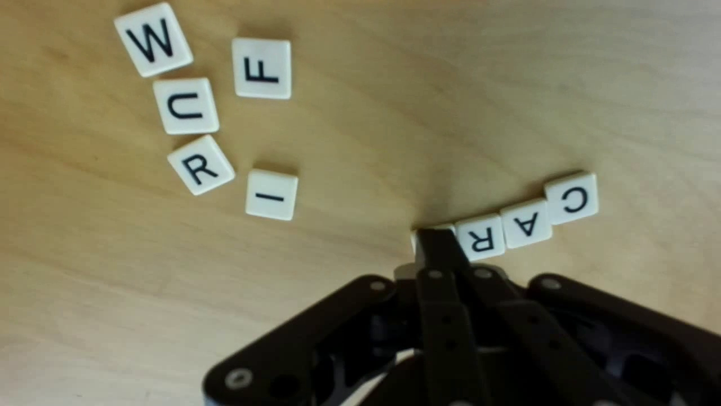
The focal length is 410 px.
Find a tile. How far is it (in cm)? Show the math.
Location: (199, 161)
Edges: (187, 143), (214, 187)
Apparent size = sqrt((214 - 187)^2 + (187 - 143)^2) = 52 px
Actual size: about 1.9 cm
Depth = focal length * actual size / apparent size = 410 * 1.9 / 52 = 15.0 cm
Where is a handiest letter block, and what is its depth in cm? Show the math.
Location: (572, 192)
Edges: (548, 203), (597, 191)
Apparent size = sqrt((597 - 548)^2 + (203 - 191)^2) = 50 px
Actual size: about 1.9 cm
Depth = focal length * actual size / apparent size = 410 * 1.9 / 50 = 15.6 cm
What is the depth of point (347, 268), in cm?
18.2
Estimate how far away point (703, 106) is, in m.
0.150
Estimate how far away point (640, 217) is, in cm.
17.1
